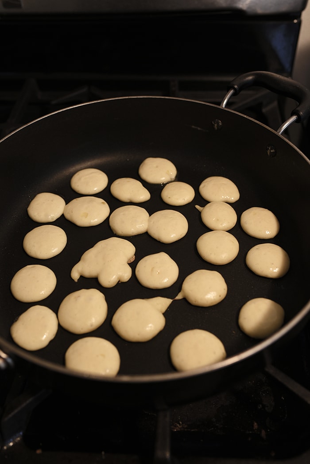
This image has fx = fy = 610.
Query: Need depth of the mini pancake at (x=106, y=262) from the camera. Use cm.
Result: 57.8 centimetres.
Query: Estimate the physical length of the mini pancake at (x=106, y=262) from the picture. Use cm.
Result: My estimate is 6.5 centimetres.
